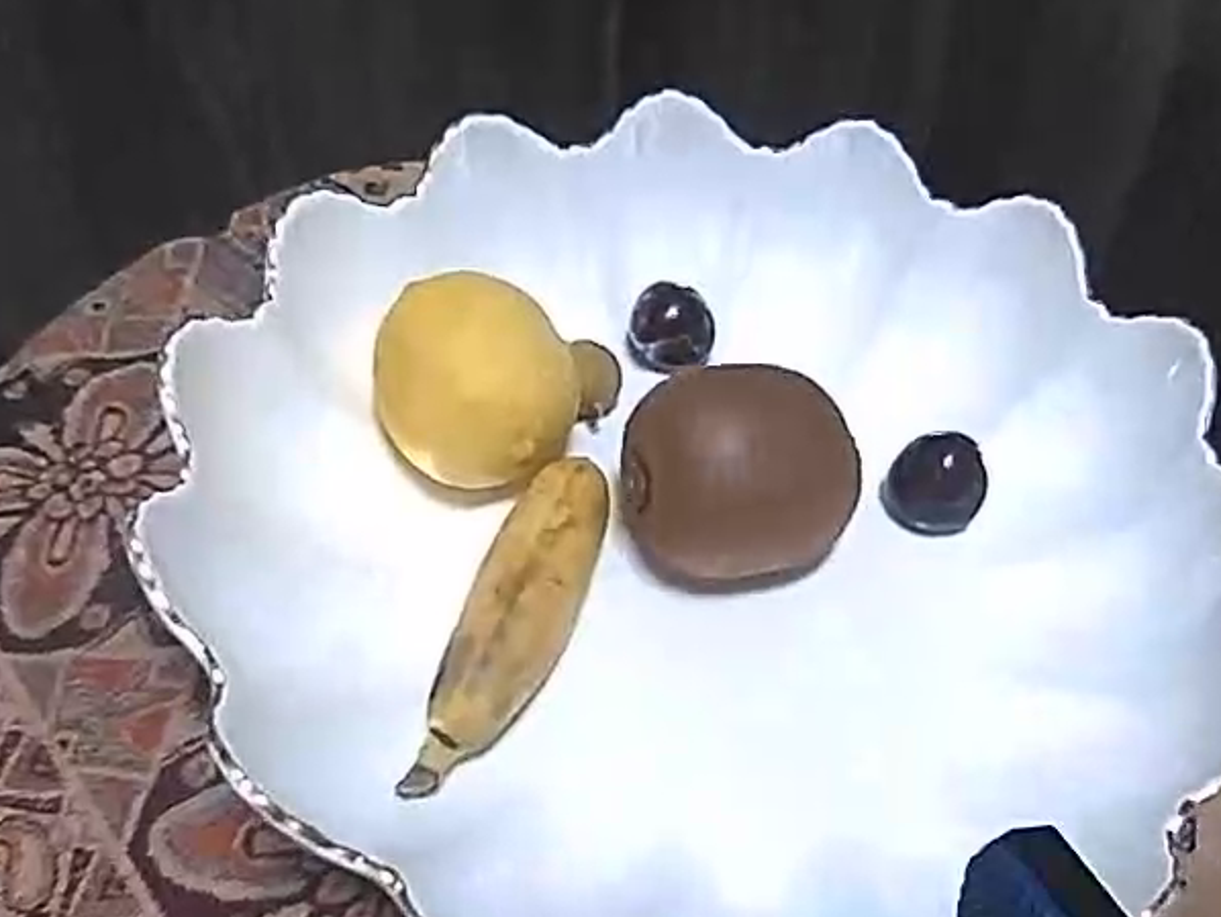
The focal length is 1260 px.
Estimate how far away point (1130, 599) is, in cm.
29.9
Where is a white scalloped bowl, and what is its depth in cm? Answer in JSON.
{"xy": [738, 809], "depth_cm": 29.1}
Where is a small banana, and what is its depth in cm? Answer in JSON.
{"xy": [533, 578], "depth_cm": 30.2}
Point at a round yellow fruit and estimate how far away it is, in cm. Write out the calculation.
Position in the image: (476, 387)
Edge pixels: (398, 294), (542, 466)
Apparent span = √((542 - 398)² + (466 - 294)²) = 224 px
True span ≈ 6.1 cm
Depth = focal length · true span / apparent span = 1260 · 6.1 / 224 = 34.3 cm
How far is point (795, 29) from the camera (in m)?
0.497
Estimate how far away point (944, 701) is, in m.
0.309
